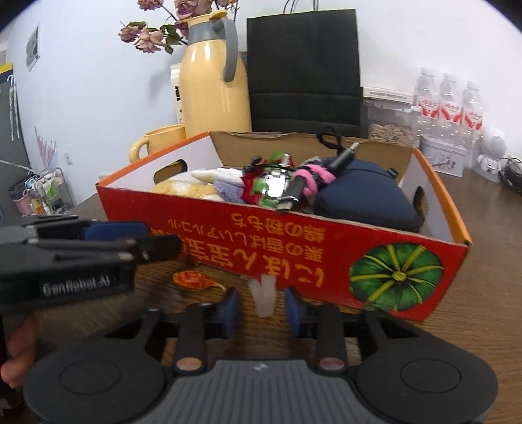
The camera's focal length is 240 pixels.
Consider two statements: the orange wrapper is to the right of the navy pouch, and the orange wrapper is to the left of the navy pouch. Which statement fails, the first claim or the second claim? Answer: the first claim
Which of the orange wrapper or the navy pouch would a wiper moving upward from the image's bottom border reach sooner? Answer: the orange wrapper
Mirror this picture across its horizontal midline: is the navy pouch now left or right of centre? Answer: right
